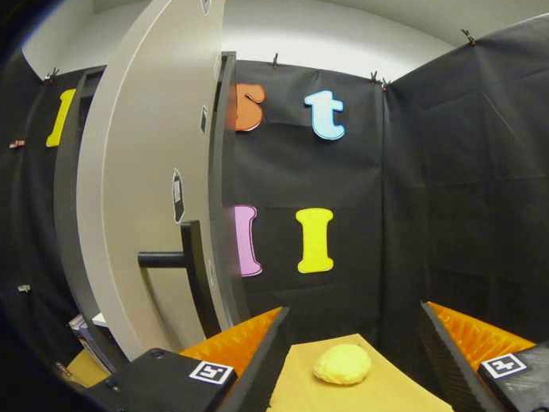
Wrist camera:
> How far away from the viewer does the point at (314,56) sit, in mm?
I'd say 1086 millimeters.
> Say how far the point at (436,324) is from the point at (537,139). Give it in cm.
approx 63.9 centimeters
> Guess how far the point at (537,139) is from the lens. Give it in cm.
Close to 34.0 centimeters.
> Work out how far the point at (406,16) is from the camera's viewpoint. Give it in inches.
50.4 inches or so.
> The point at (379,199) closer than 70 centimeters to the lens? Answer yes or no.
No
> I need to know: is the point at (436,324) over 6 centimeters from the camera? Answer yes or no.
Yes
